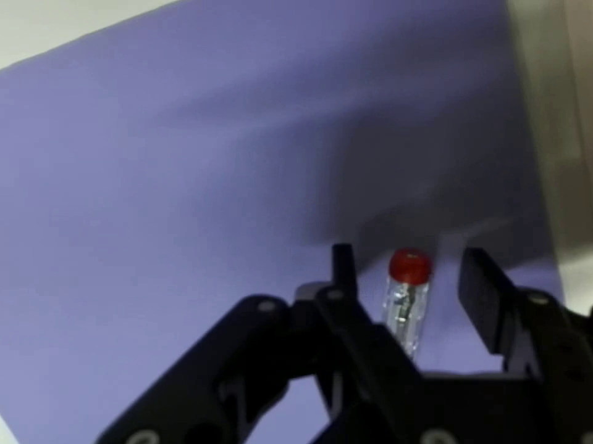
<question>open gripper how much for the red cap? A rough figure will do. Don't use digits.</question>
<answer>sixteen millimetres</answer>
<question>How much distance lies between the red cap at (409, 264) and the purple paper at (239, 133), point to point? A rough figure will do. Don't use digits.</question>
<answer>eighty millimetres</answer>
